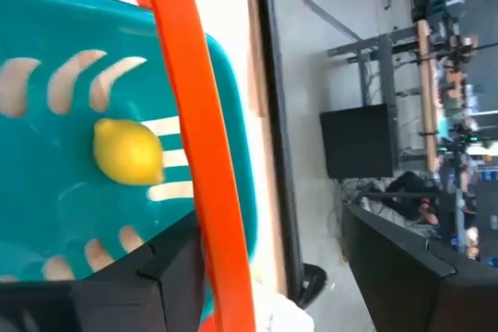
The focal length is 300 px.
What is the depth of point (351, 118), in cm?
231.0
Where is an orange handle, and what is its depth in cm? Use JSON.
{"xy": [206, 158], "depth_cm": 7.9}
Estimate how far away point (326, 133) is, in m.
2.42
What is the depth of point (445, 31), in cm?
233.1
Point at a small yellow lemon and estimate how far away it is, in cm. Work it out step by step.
Position in the image: (127, 151)
Edges: (93, 152), (162, 152)
Apparent span = 162 - 93 = 69 px
True span ≈ 4.4 cm
Distance = focal length · true span / apparent span = 300 · 4.4 / 69 = 19.1 cm
